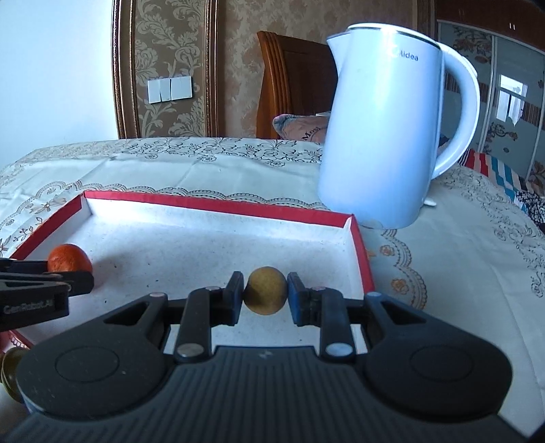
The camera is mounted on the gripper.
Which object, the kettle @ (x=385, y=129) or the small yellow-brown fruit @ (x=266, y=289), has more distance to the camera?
kettle

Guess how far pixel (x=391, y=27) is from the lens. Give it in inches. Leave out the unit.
7.2

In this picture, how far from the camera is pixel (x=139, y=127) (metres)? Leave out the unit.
0.826

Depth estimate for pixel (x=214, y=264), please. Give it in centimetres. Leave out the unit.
21.6

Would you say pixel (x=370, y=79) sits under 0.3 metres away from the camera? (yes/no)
yes

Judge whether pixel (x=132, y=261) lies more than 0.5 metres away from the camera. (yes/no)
no

